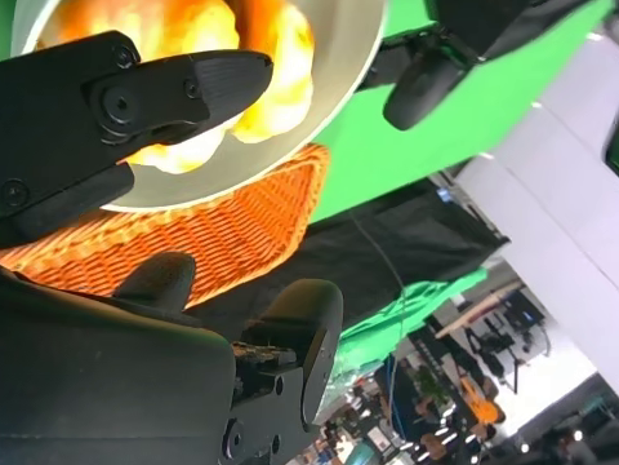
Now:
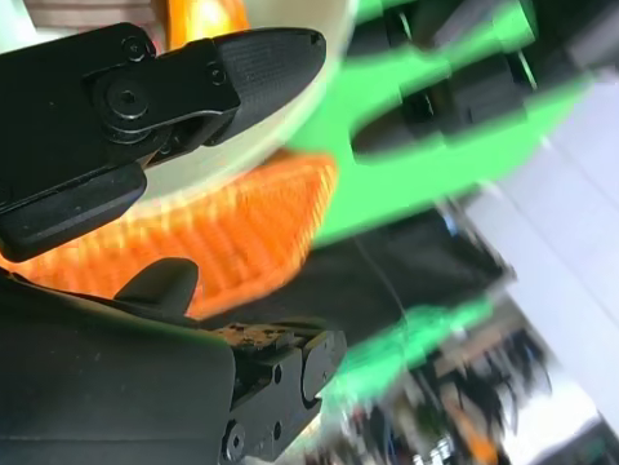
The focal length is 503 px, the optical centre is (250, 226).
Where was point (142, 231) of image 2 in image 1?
[146, 226]
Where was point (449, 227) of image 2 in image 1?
[443, 199]
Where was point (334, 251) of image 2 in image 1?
[331, 228]
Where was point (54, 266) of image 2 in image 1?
[63, 260]
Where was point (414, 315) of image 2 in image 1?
[412, 287]
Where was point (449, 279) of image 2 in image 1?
[444, 250]
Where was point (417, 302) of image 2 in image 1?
[414, 274]
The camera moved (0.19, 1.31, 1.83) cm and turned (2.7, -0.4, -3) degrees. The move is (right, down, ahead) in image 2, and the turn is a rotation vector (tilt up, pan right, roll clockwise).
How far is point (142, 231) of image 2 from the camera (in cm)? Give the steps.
In image 1: (146, 226)
Lens distortion: small
Without the rotation = (146, 226) rotated by (-2.7, 0.4, 3) degrees = (149, 244)
Parallax in y = 244 - 231 = 13 px
Pixels from centre = 244 - 226 = 18 px
Depth = (focal length · move down - pixels from centre · move ahead) / parallax = (503 · 1.31 - 18 · 1.83) / 13 = (658.93 - 32.94) / 13 = 625.99 / 13 = 48.2 cm
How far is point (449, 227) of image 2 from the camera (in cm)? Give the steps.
In image 1: (443, 199)
Lens distortion: small
Without the rotation = (443, 199) rotated by (-2.7, 0.4, 3) degrees = (447, 233)
Parallax in y = 233 - 227 = 6 px, too small to triangulate
Depth by eye ≈ 115.6 cm
